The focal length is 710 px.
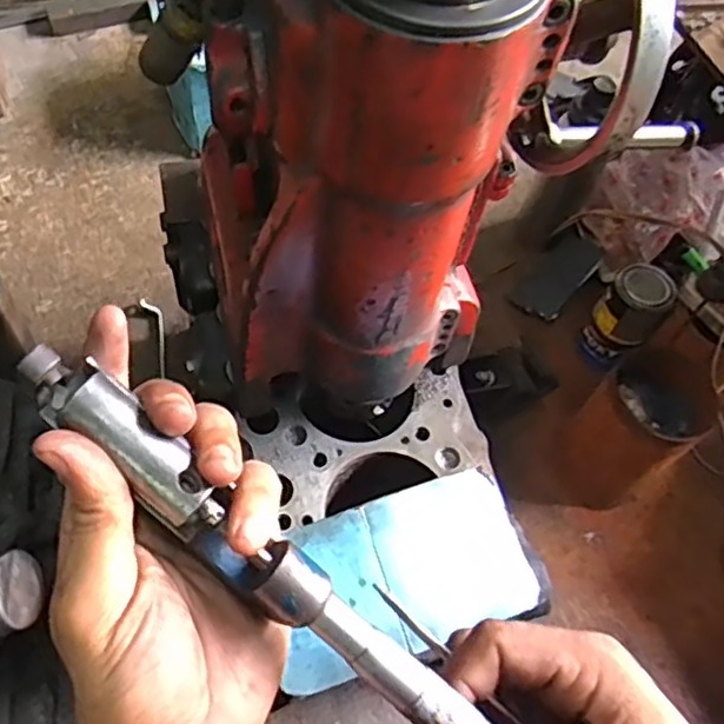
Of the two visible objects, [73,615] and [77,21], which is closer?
[73,615]

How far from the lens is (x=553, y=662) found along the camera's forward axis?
281 mm

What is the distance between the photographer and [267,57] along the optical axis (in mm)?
328

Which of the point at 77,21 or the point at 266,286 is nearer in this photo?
the point at 266,286

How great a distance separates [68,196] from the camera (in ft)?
3.408

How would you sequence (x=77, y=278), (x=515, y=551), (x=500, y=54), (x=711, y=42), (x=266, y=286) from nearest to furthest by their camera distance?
(x=500, y=54), (x=266, y=286), (x=515, y=551), (x=711, y=42), (x=77, y=278)

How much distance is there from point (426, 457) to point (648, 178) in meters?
0.621

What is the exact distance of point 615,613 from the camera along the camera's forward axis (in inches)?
32.54

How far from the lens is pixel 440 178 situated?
31.9 cm

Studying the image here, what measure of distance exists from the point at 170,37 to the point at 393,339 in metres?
0.251

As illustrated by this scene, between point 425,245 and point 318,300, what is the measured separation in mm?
87

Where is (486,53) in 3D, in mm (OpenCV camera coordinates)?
(47, -117, 263)

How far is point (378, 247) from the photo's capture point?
367mm

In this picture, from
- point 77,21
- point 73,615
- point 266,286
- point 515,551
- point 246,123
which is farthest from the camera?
point 77,21

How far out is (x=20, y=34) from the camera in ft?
3.960

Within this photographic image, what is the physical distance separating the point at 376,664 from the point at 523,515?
2.094ft

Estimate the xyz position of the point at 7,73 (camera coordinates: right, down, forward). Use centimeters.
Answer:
(-61.0, -49.6, 113.7)

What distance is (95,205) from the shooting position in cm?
103.3

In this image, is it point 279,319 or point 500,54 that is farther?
point 279,319

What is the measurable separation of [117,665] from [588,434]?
0.649 m

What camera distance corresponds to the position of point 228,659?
0.253m

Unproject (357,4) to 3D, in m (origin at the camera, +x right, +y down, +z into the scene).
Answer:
(-0.002, -0.136, 0.259)

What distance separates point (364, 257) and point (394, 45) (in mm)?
134
